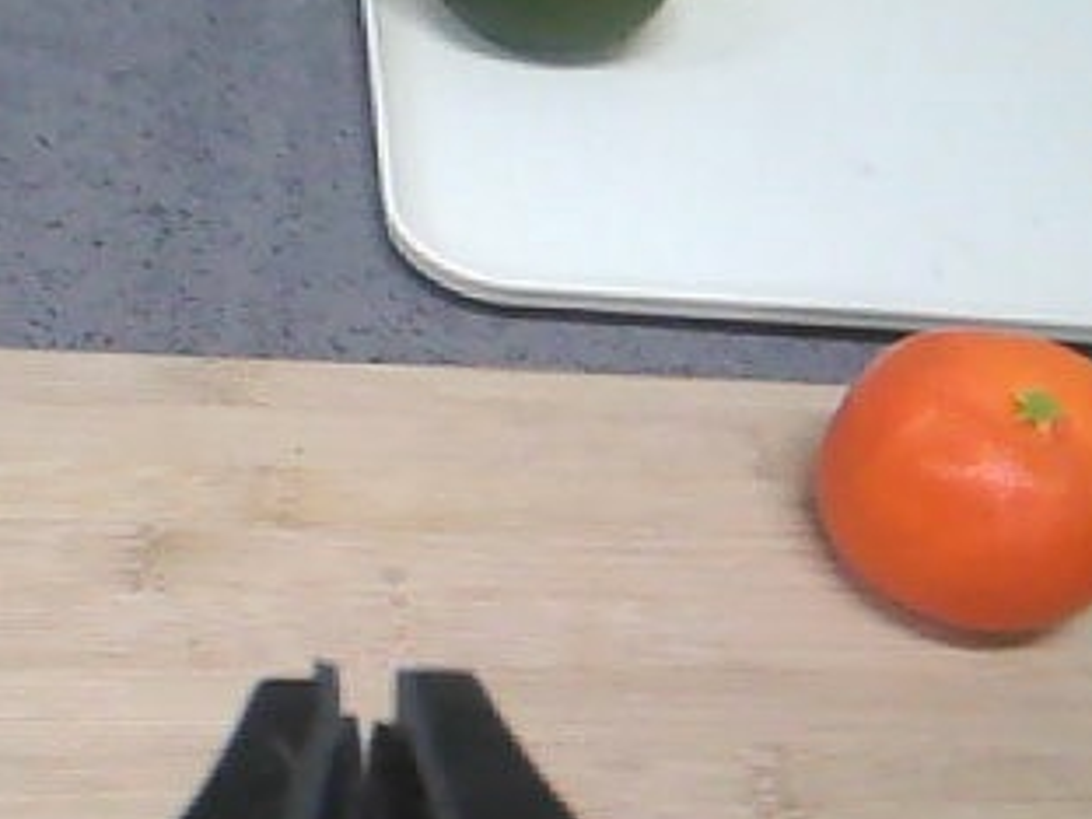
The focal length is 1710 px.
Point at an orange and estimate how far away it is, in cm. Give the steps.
Location: (985, 456)
Edge pixels: (932, 616), (1042, 340)
Apparent size = √((1042 − 932)² + (616 − 340)²) = 297 px
Actual size ≈ 6.8 cm
Depth = focal length × actual size / apparent size = 1710 × 6.8 / 297 = 39.2 cm
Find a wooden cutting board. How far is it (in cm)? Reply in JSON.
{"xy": [36, 561], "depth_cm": 36.9}
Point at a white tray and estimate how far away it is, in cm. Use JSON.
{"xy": [995, 99], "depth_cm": 58.5}
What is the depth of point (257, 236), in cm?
48.0
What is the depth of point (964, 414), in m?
0.377
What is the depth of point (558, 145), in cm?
52.8
